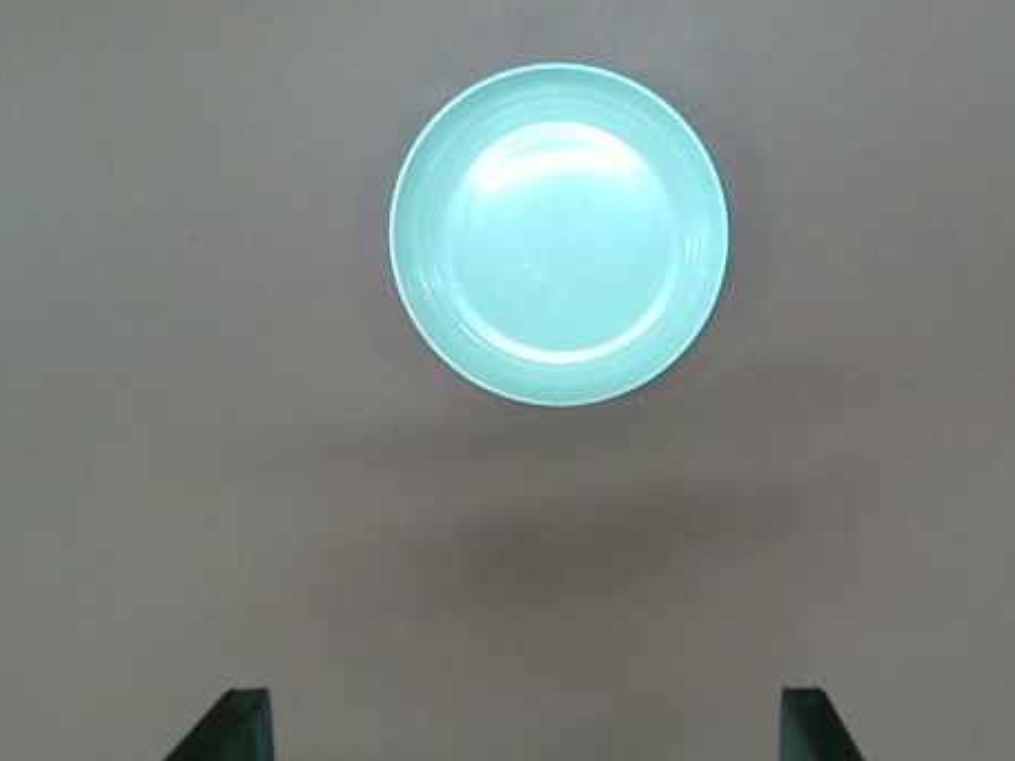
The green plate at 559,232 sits 0.520 metres from the camera.
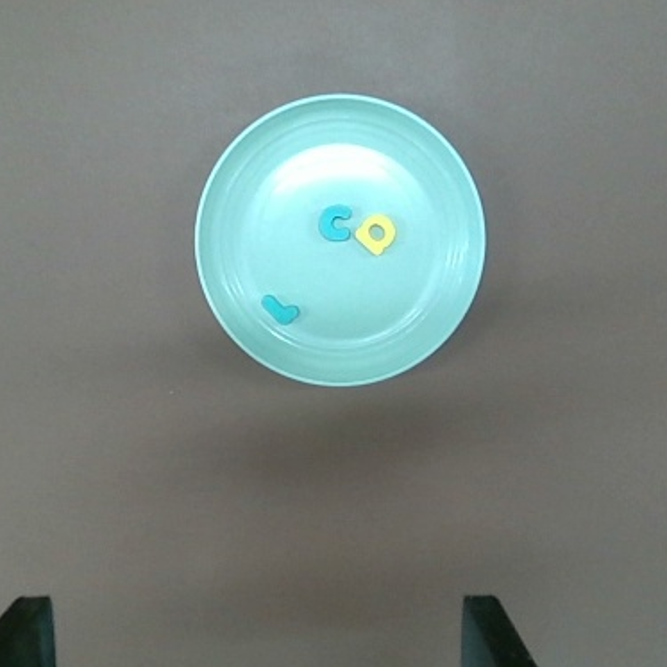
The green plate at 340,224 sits 0.486 metres from the camera.
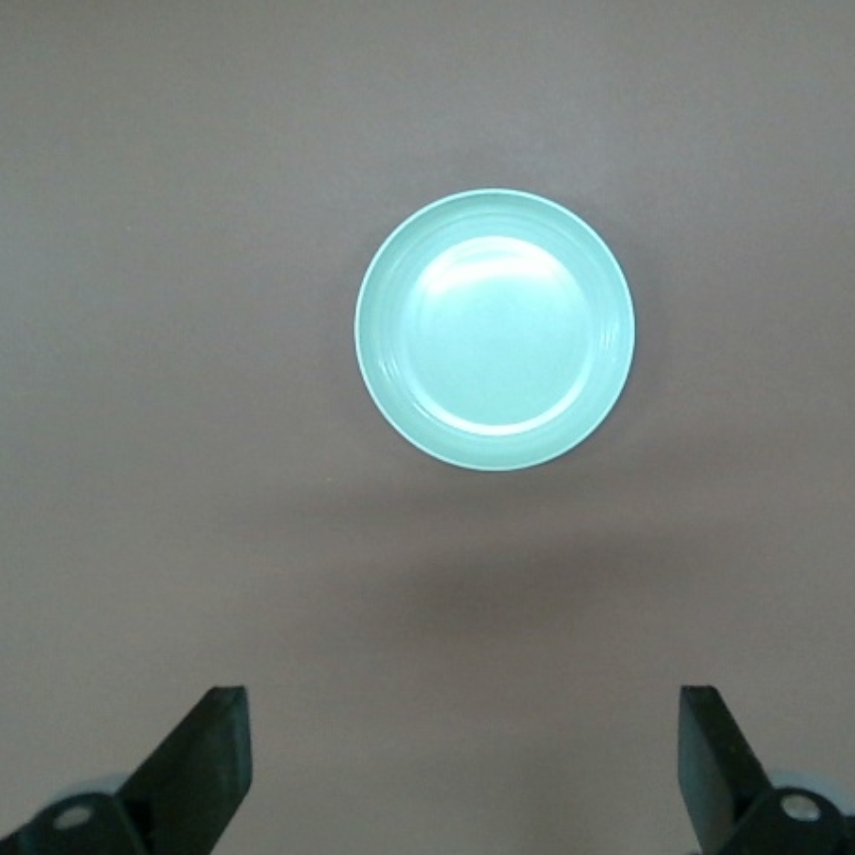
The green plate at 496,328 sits 0.533 metres from the camera.
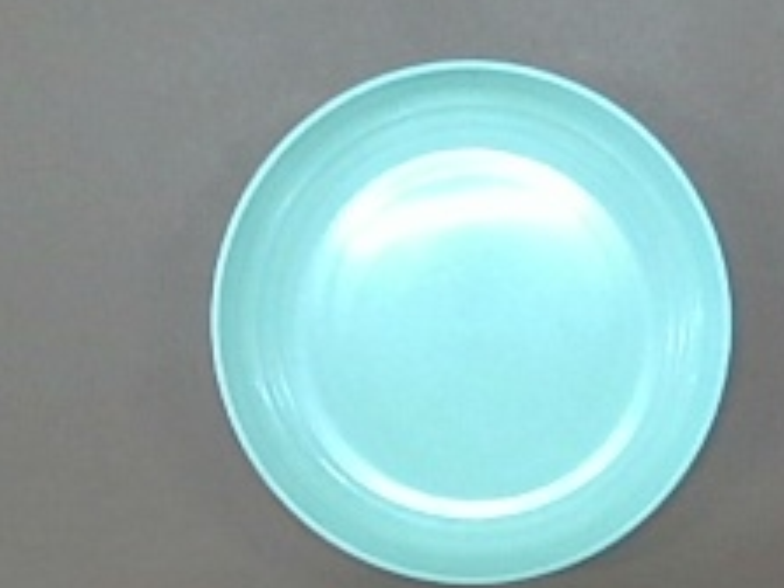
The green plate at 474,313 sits 0.532 metres from the camera.
